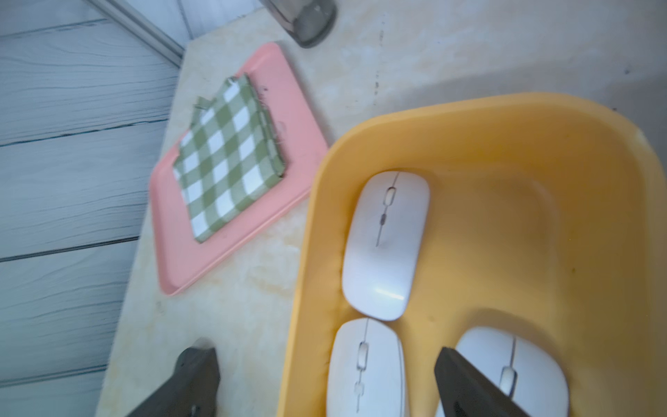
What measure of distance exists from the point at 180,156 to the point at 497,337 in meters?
0.405

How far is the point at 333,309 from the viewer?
188 millimetres

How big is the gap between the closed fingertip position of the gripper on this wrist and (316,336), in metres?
0.078

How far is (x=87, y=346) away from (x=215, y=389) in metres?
0.499

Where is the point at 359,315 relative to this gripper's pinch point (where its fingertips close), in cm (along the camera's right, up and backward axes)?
(2.4, -2.3, -9.8)

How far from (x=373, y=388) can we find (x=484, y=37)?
10.37 inches

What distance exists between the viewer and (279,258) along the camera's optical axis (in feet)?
0.828

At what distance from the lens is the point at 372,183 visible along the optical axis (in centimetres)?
19.4

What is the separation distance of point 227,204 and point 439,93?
0.786ft

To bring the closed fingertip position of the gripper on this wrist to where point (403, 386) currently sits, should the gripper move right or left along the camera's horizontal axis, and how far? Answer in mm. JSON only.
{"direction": "right", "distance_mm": 48}

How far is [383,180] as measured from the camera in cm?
18.7

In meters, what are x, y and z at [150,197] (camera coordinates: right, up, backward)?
(-0.283, 0.032, -0.372)

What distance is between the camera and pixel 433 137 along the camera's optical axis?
5.97 inches

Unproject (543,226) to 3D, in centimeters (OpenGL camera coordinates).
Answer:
(13.6, -0.4, -14.8)

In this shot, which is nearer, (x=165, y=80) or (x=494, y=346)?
(x=494, y=346)

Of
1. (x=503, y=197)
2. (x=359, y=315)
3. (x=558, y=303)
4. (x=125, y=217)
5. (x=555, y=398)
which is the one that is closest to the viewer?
(x=555, y=398)

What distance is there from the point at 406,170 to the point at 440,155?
2.9cm

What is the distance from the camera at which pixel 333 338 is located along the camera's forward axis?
18.9cm

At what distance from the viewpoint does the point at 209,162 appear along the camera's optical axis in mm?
302

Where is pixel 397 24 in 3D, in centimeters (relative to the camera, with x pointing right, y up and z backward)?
(6.8, 18.0, -23.2)

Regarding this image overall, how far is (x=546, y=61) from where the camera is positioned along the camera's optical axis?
16.7 cm

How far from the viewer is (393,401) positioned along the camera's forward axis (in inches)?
5.82

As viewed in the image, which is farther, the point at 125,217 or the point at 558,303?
the point at 125,217

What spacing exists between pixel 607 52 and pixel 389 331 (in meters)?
0.223

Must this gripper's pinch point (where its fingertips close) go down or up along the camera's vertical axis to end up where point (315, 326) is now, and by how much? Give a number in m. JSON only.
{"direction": "down", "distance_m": 0.020}

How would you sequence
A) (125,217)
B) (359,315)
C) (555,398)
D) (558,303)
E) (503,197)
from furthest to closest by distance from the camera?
(125,217) > (359,315) > (503,197) > (558,303) > (555,398)

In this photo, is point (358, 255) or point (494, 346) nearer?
point (494, 346)
